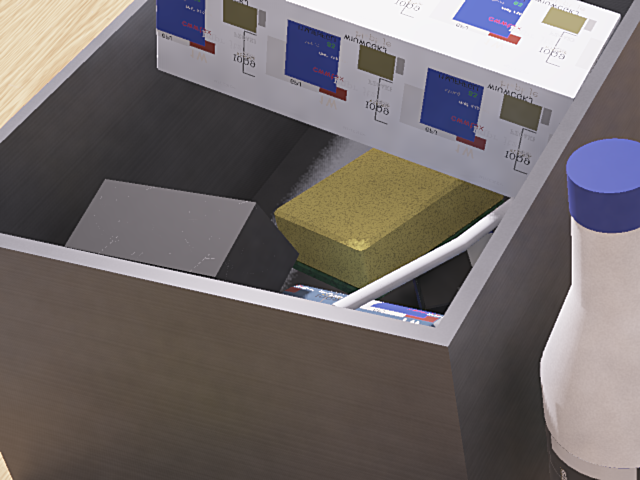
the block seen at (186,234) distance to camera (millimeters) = 655
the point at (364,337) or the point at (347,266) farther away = point at (347,266)
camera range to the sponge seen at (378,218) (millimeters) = 715
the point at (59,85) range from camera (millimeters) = 699
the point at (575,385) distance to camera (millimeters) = 519
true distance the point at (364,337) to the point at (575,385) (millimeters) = 78
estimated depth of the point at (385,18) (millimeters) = 657
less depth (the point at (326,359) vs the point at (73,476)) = point at (326,359)
